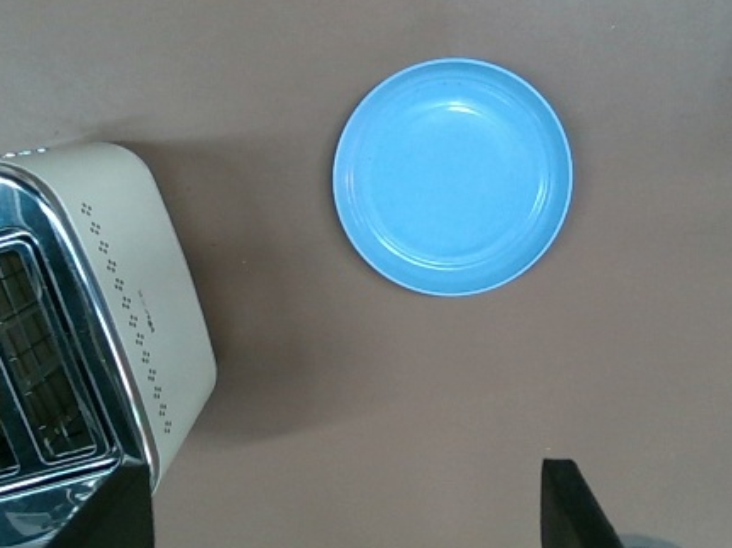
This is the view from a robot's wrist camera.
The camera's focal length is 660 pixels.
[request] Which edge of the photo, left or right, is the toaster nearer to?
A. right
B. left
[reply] B
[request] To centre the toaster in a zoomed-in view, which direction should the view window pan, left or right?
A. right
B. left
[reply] B
